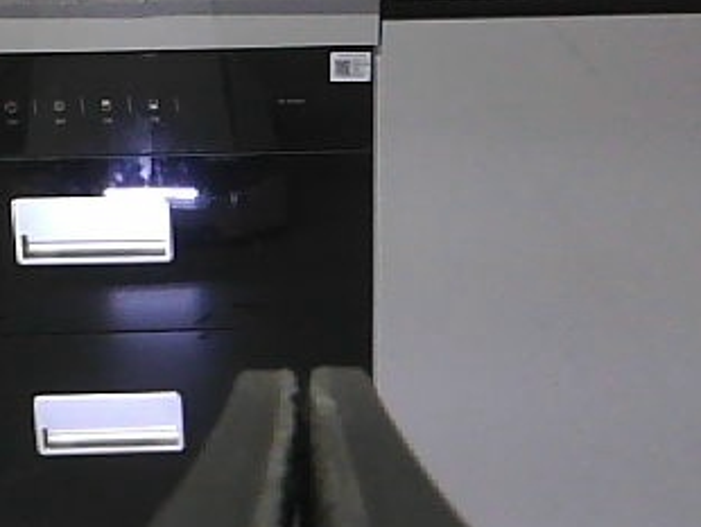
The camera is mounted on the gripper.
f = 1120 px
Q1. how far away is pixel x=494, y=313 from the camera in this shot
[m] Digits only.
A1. 1.206

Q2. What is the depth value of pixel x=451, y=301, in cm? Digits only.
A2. 119.8

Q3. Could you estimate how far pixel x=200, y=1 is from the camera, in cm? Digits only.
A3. 104.2

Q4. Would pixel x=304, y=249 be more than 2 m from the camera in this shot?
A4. No.

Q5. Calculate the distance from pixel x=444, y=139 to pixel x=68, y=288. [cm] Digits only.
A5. 42.3

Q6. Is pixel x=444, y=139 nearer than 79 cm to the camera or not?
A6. No.

